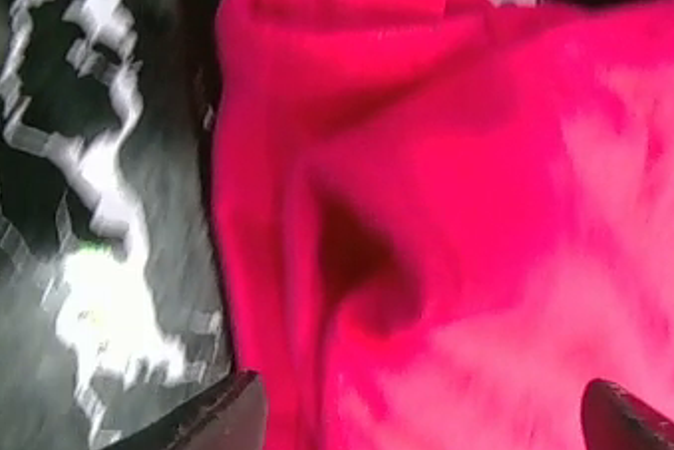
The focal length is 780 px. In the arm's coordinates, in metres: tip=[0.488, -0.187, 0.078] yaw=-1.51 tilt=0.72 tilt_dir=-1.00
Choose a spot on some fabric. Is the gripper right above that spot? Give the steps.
Fabric: at (484, 206)
Spot straight below the gripper: (361, 342)
Gap right in the picture ≈ 0.027 m
Gap up in the picture ≈ 0.026 m
Picture right, in the arm's axes = (cos(yaw), sin(yaw)) = (cos(-1.51), sin(-1.51)) = (0.061, -0.998)
Picture up, in the arm's axes = (-sin(yaw), cos(yaw)) = (0.998, 0.061)
Move = gap right × picture right + gap up × picture up = 0.027 × (0.061, -0.998) + 0.026 × (0.998, 0.061) = (0.028, -0.025) m
Target = tip + move = (0.488, -0.187) + (0.028, -0.025) = (0.516, -0.212) m
Length of the move = √(0.028² + (-0.025)²) = 0.038 m
Lined up (within 0.02 m)? 0.038 ≥ 0.02, so no
